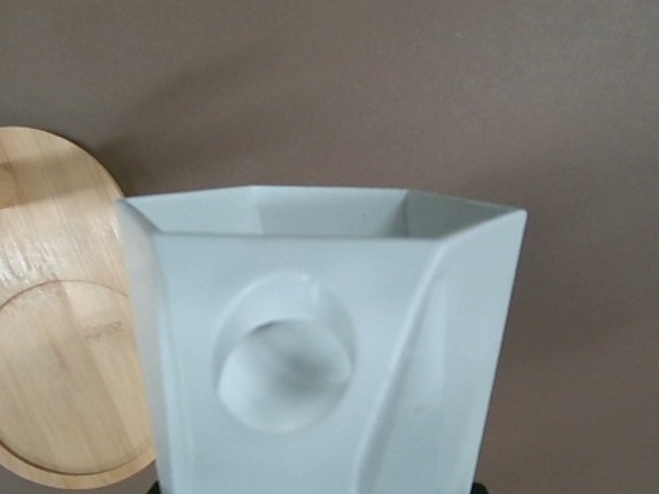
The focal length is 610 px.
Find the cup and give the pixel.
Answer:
[321,387]

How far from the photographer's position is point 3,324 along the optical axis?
0.363 metres

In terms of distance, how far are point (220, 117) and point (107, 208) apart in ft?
0.284

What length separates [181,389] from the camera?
99 mm

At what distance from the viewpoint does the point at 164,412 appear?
3.98 inches

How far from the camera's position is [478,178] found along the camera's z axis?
39.6 centimetres

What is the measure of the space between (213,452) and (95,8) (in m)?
0.343

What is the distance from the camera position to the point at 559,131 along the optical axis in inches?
15.74

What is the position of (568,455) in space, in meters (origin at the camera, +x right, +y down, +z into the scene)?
(0.167, 0.145, 0.406)

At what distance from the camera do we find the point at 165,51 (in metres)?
0.377

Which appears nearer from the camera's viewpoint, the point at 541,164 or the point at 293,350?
the point at 293,350

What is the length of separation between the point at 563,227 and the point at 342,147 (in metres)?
0.156

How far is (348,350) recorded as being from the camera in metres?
0.096

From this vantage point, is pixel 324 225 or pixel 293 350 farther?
pixel 324 225

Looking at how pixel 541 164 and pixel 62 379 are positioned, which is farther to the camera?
pixel 541 164

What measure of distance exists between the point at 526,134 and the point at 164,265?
34.8 cm

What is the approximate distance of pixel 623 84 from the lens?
0.403 m

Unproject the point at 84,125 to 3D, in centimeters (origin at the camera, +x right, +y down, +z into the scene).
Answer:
(-14.5, -7.1, 37.4)
